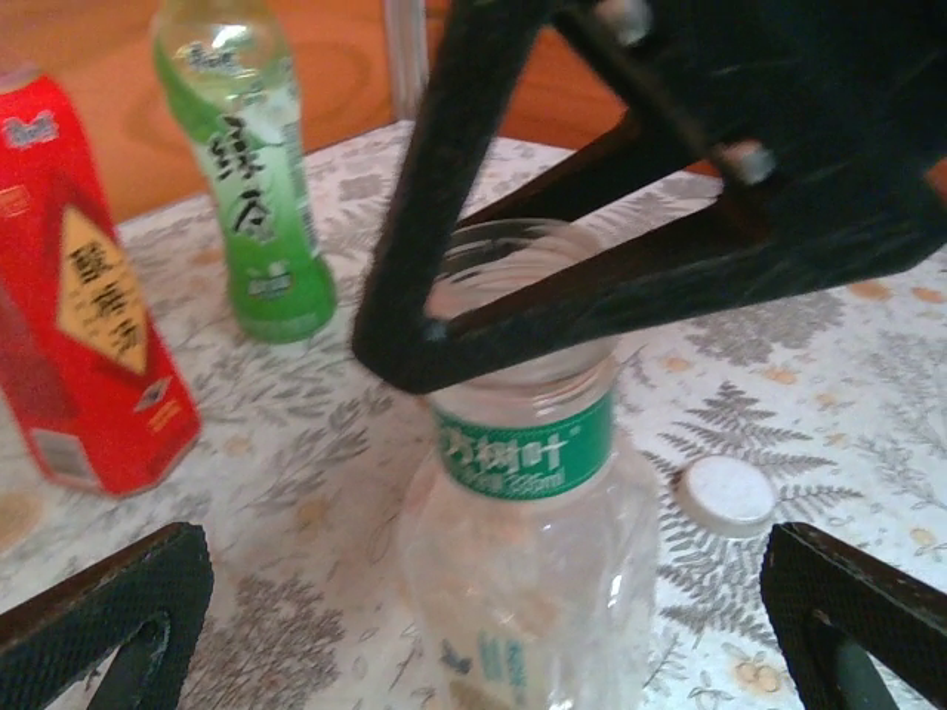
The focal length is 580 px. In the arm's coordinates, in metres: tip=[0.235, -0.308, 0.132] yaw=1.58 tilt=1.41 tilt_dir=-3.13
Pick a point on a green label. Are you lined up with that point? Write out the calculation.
Green label: pixel (534, 462)
Going straight down, the gripper lands: below the image
Offset right in the image ≈ 0.010 m
Offset up in the image ≈ 0.021 m
Image right, in the arm's axes = (cos(yaw), sin(yaw)) = (cos(1.58), sin(1.58)) = (-0.009, 1.000)
Image up, in the arm's axes = (-sin(yaw), cos(yaw)) = (-1.000, -0.009)
Move = offset right × image right + offset up × image up = 0.010 × (-0.009, 1.000) + 0.021 × (-1.000, -0.009) = (-0.021, 0.010) m
Goal = tip + move = (0.235, -0.308) + (-0.021, 0.010) = (0.214, -0.298) m
Length of the move = √((-0.021)² + 0.010²) = 0.023 m
Lined up (within 0.02 m)? 0.023 ≥ 0.02, so no
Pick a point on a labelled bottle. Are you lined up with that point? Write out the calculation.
Labelled bottle: pixel (527, 528)
Going straight down, the gripper lands: below the image
Offset right in the image ≈ 0.009 m
Offset up in the image ≈ 0.019 m
Image right, in the arm's axes = (cos(yaw), sin(yaw)) = (cos(1.58), sin(1.58)) = (-0.009, 1.000)
Image up, in the arm's axes = (-sin(yaw), cos(yaw)) = (-1.000, -0.009)
Move = offset right × image right + offset up × image up = 0.009 × (-0.009, 1.000) + 0.019 × (-1.000, -0.009) = (-0.019, 0.009) m
Goal = tip + move = (0.235, -0.308) + (-0.019, 0.009) = (0.216, -0.299) m
Length of the move = √((-0.019)² + 0.009²) = 0.021 m
Lined up (within 0.02 m)? 0.021 ≥ 0.02, so no
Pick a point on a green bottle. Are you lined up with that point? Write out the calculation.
Green bottle: pixel (222, 51)
Going straight down, the gripper lands: below the image
Offset right in the image ≈ -0.121 m
Offset up in the image ≈ 0.238 m
Image right, in the arm's axes = (cos(yaw), sin(yaw)) = (cos(1.58), sin(1.58)) = (-0.009, 1.000)
Image up, in the arm's axes = (-sin(yaw), cos(yaw)) = (-1.000, -0.009)
Move = offset right × image right + offset up × image up = -0.121 × (-0.009, 1.000) + 0.238 × (-1.000, -0.009) = (-0.237, -0.123) m
Goal = tip + move = (0.235, -0.308) + (-0.237, -0.123) = (-0.002, -0.431) m
Length of the move = √((-0.237)² + (-0.123)²) = 0.267 m
Lined up (within 0.02 m)? 0.267 ≥ 0.02, so no
